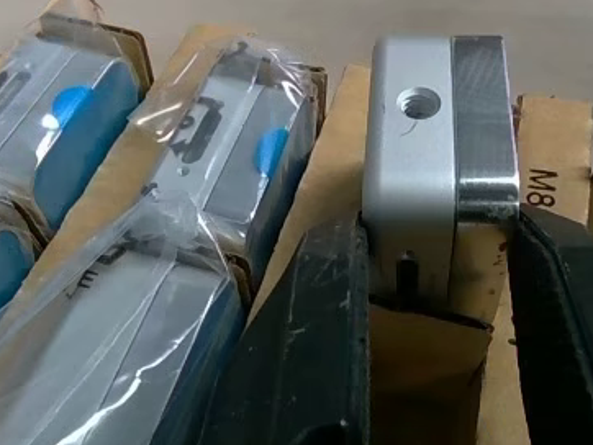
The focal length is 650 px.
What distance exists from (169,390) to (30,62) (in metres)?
0.083

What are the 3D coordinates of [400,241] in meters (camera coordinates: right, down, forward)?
(0.016, 0.003, 0.097)

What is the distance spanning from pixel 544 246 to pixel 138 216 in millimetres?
71

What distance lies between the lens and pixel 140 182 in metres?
0.130

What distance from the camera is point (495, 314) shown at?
109mm

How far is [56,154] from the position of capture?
0.134m

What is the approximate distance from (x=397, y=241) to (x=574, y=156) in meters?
0.058

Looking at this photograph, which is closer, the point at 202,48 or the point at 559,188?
the point at 559,188

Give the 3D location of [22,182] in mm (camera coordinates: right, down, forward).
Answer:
(-51, -8, 128)

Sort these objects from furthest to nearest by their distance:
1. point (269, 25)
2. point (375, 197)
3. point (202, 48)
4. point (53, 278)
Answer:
point (269, 25) > point (202, 48) > point (53, 278) > point (375, 197)

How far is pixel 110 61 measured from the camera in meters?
0.147

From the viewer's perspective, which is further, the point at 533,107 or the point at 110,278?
the point at 533,107

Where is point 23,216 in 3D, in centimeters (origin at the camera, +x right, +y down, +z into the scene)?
(-5.1, -0.1, 12.8)

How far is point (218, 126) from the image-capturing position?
0.131m

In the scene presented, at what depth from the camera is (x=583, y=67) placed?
0.652 ft

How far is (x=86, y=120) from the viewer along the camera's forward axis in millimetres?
140

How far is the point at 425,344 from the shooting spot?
11.3 cm

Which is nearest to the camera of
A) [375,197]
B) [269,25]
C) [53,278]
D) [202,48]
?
[375,197]

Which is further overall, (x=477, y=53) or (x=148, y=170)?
(x=148, y=170)

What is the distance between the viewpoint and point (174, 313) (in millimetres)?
109

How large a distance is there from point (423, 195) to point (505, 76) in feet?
0.094

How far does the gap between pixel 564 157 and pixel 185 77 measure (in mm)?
86

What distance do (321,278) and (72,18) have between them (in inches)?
4.16
